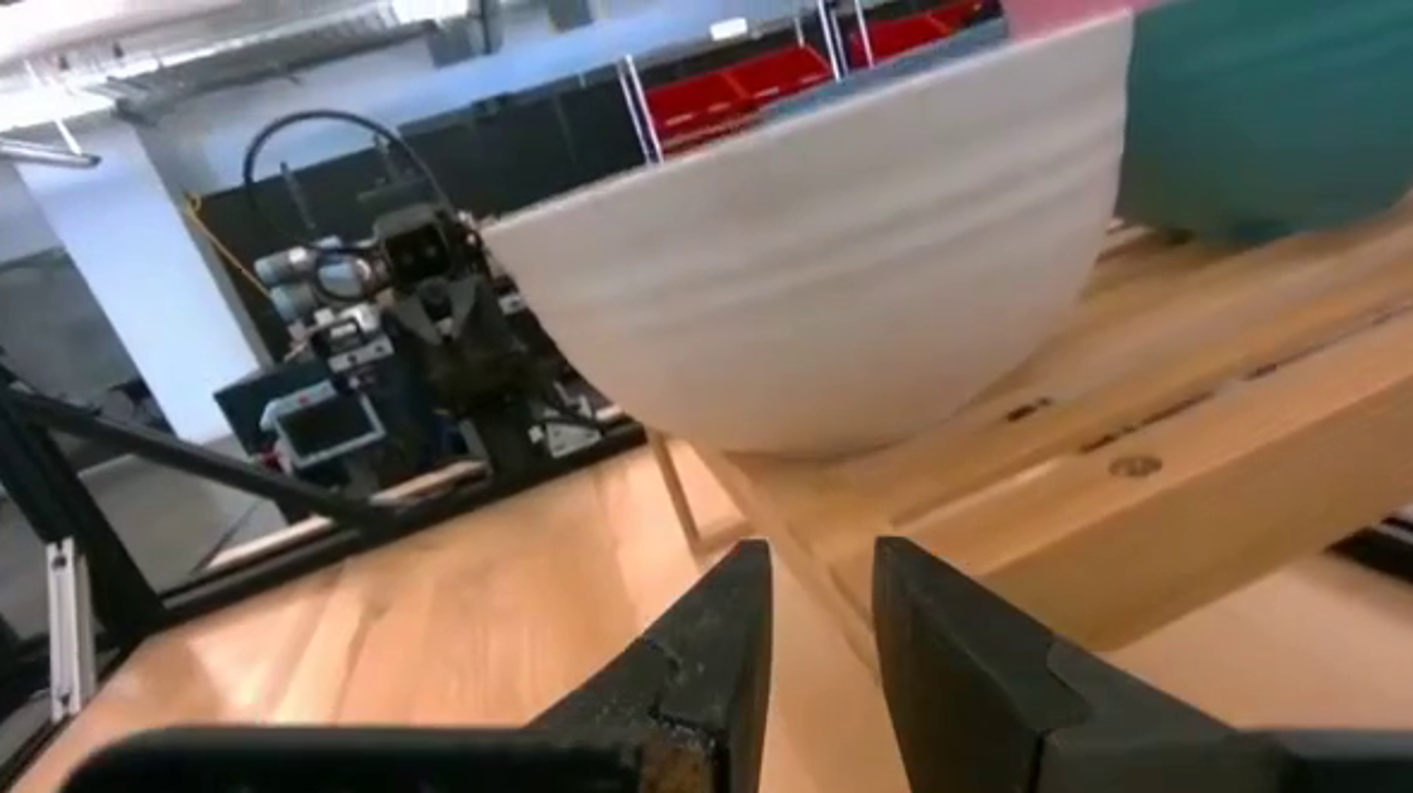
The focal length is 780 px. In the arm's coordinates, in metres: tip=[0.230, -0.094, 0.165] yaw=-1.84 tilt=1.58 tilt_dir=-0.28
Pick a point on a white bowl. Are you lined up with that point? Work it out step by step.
White bowl: pixel (810, 240)
Going straight down, the gripper lands: below the image
Error right in the image ≈ 0.011 m
Error up in the image ≈ 0.030 m
Image right, in the arm's axes = (cos(yaw), sin(yaw)) = (cos(-1.84), sin(-1.84)) = (-0.266, -0.964)
Image up, in the arm's axes = (-sin(yaw), cos(yaw)) = (0.964, -0.266)
Move = error right × image right + error up × image up = 0.011 × (-0.266, -0.964) + 0.030 × (0.964, -0.266) = (0.026, -0.019) m
Target = tip + move = (0.230, -0.094) + (0.026, -0.019) = (0.256, -0.113) m
Length of the move = √(0.026² + (-0.019)²) = 0.032 m
Lined up (within 0.02 m)? 0.032 ≥ 0.02, so no
